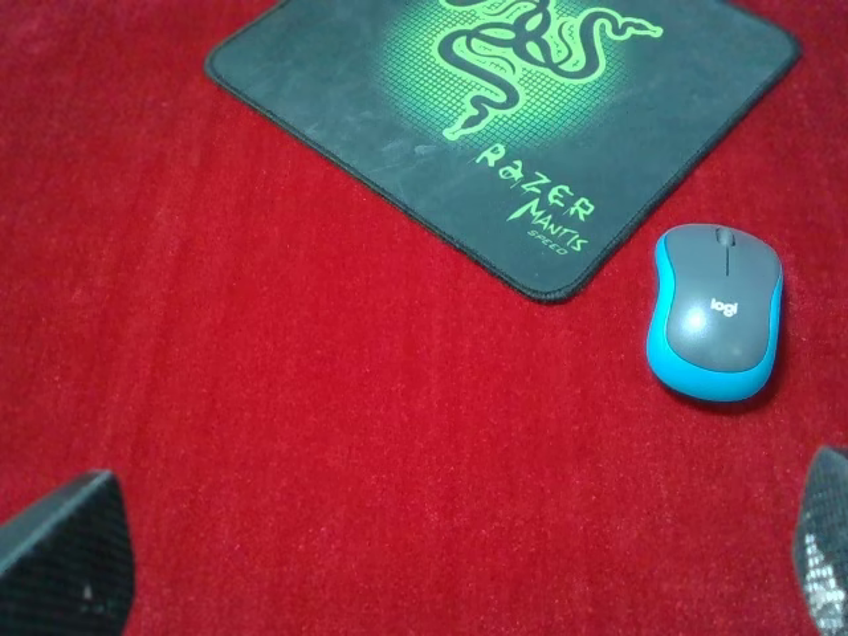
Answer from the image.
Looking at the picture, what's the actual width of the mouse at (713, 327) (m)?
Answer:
roughly 0.053 meters
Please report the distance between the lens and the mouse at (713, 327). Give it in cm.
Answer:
roughly 34.9 centimeters
